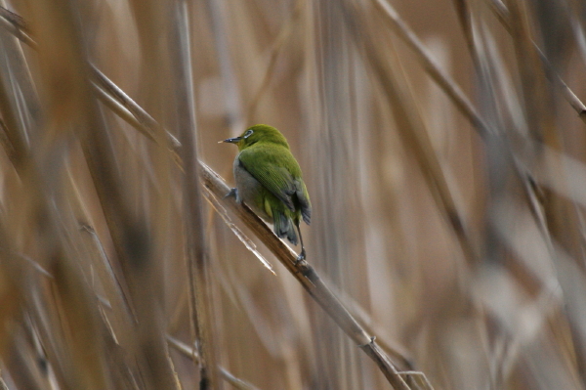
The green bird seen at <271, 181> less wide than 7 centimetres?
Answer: Yes.
